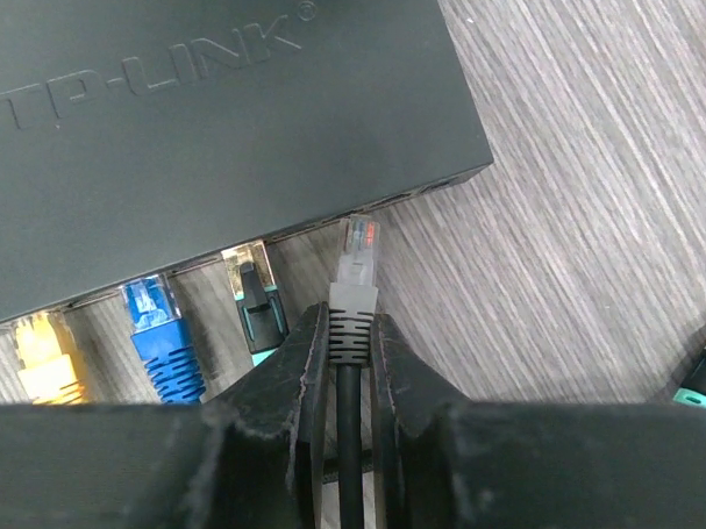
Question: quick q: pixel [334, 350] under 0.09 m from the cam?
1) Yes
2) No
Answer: 2)

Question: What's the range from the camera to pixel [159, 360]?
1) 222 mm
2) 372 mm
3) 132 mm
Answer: 3)

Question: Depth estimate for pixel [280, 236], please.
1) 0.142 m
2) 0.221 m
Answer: 1)

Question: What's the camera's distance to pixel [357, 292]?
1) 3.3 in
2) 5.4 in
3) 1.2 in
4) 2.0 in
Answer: 2)

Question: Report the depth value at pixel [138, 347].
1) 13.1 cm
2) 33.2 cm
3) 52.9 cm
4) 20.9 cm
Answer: 1)

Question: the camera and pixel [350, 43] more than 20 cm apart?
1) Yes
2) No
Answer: 2)

